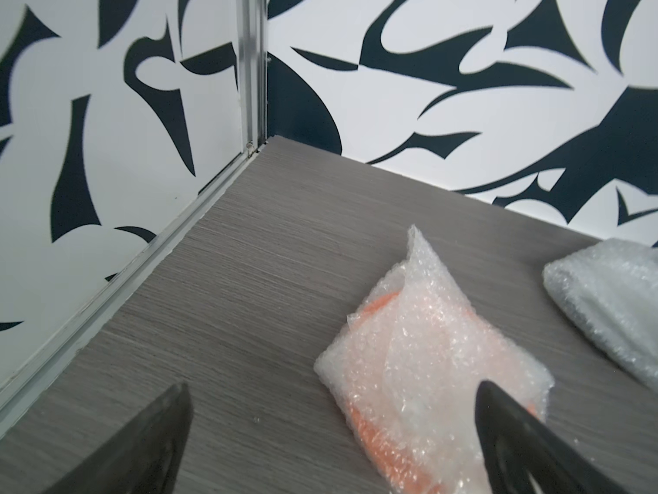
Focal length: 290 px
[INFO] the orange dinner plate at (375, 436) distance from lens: 19.4 centimetres
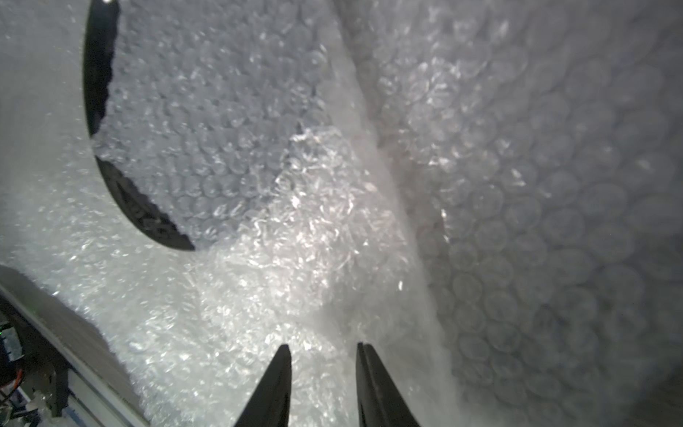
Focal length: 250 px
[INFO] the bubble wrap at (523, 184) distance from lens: 7.7 centimetres
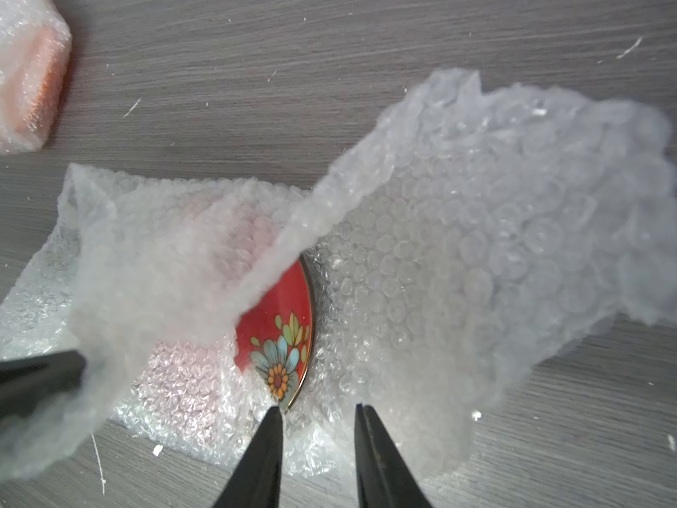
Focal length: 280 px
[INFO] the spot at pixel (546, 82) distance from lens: 15.1 centimetres
